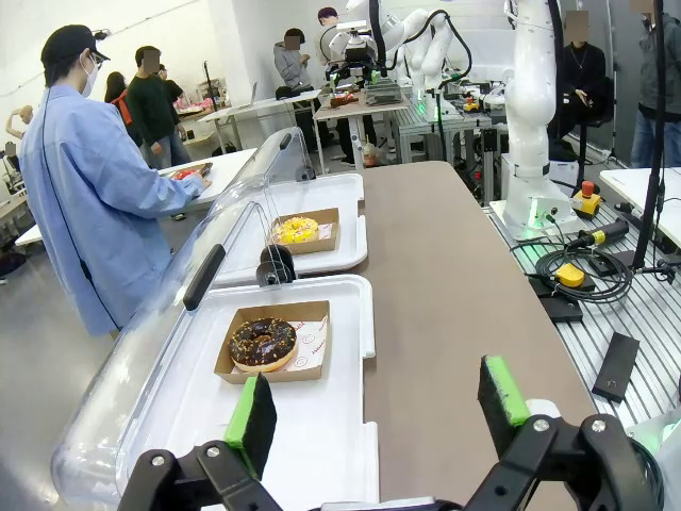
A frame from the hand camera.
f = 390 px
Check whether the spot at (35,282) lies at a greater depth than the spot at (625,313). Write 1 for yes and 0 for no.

1

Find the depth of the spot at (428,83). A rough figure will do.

Estimated at 2.3 meters.

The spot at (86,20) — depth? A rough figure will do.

The spot at (86,20) sits about 3.2 meters away.

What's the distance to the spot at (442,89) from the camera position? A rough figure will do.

Its depth is about 2.5 meters.

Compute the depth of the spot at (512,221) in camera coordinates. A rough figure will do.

It's about 1.0 meters away.

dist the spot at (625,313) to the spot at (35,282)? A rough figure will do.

About 4.2 meters.

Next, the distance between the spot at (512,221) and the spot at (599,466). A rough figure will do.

Close to 1.0 meters.

